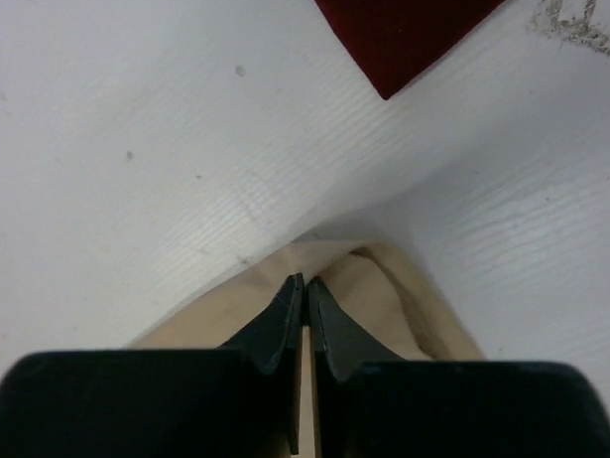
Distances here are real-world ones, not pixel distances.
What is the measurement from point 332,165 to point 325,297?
0.08 m

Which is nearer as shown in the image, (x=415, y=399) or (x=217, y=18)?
(x=415, y=399)

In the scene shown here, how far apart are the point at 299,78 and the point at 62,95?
0.420 ft

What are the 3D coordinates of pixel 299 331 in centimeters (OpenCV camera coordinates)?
(-0.1, 2.4, 9.0)

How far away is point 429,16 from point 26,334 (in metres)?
0.30

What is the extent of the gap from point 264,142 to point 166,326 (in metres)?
0.12

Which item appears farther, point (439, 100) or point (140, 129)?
point (140, 129)

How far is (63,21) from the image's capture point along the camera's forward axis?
0.19m

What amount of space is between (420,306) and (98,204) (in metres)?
0.18

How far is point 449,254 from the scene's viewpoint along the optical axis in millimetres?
172

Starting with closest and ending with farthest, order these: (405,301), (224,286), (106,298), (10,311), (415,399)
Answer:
(415,399) → (405,301) → (224,286) → (106,298) → (10,311)

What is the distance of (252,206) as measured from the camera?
0.19 meters

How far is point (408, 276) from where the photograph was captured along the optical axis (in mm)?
180

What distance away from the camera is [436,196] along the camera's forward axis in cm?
16.6

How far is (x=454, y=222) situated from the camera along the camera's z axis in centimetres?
16.7

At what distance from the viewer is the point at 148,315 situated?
0.23 meters

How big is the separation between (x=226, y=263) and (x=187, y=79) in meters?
0.09

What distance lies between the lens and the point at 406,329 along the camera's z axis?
191 mm

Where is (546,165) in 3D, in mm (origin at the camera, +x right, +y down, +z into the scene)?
(95, -25, 152)

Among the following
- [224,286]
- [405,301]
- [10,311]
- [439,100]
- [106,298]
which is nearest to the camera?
[439,100]

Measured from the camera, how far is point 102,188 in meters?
0.21

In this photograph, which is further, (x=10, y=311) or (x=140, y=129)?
(x=10, y=311)

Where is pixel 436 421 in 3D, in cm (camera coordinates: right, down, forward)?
(1.0, 1.5, 3.0)
